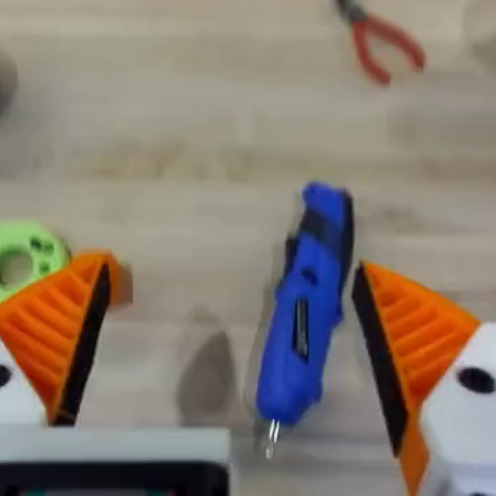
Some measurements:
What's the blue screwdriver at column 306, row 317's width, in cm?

Roughly 4.6 cm

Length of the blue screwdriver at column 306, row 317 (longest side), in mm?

Roughly 197 mm

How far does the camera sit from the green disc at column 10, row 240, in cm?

Roughly 43.2 cm

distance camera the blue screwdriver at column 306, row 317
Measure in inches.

Roughly 14.9 in

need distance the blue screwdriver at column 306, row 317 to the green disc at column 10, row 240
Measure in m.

Roughly 0.257 m

